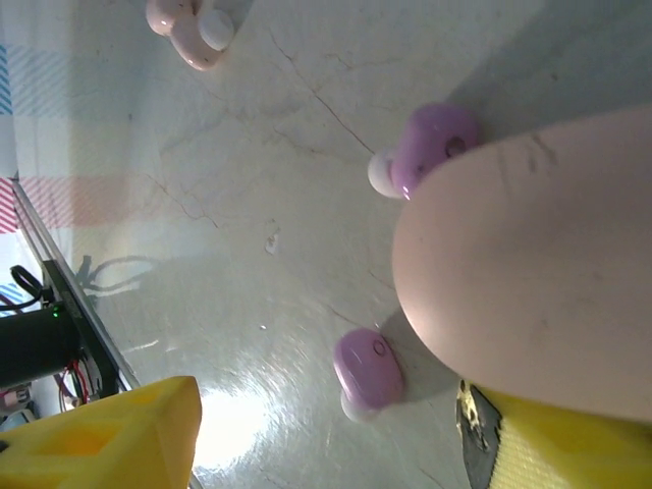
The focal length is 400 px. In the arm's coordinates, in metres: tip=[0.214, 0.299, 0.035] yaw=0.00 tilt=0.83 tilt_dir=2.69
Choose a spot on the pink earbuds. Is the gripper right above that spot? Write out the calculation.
Pink earbuds: at (188, 31)
Where the gripper would land: (366, 376)
Gap right in the picture ≈ -0.076 m
Gap up in the picture ≈ 0.105 m
Picture right, in the arm's axes = (cos(yaw), sin(yaw)) = (cos(0.00), sin(0.00)) = (1.000, 0.000)
Picture up, in the arm's axes = (-sin(yaw), cos(yaw)) = (0.000, 1.000)
Move = gap right × picture right + gap up × picture up = -0.076 × (1.000, 0.000) + 0.105 × (0.000, 1.000) = (-0.076, 0.105) m
Goal = tip + move = (0.214, 0.299) + (-0.076, 0.105) = (0.138, 0.404) m
Distance to move = √((-0.076)² + 0.105²) = 0.130 m
Lined up (within 0.02 m)? 0.130 ≥ 0.02, so no
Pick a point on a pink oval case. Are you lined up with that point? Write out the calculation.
Pink oval case: at (530, 276)
Where the gripper would land: (366, 376)
Gap right in the picture ≈ 0.043 m
Gap up in the picture ≈ 0.035 m
Picture right, in the arm's axes = (cos(yaw), sin(yaw)) = (cos(0.00), sin(0.00)) = (1.000, 0.000)
Picture up, in the arm's axes = (-sin(yaw), cos(yaw)) = (0.000, 1.000)
Move = gap right × picture right + gap up × picture up = 0.043 × (1.000, 0.000) + 0.035 × (0.000, 1.000) = (0.043, 0.035) m
Goal = tip + move = (0.214, 0.299) + (0.043, 0.035) = (0.257, 0.334) m
Distance to move = √(0.043² + 0.035²) = 0.055 m
Lined up (within 0.02 m)? 0.055 ≥ 0.02, so no
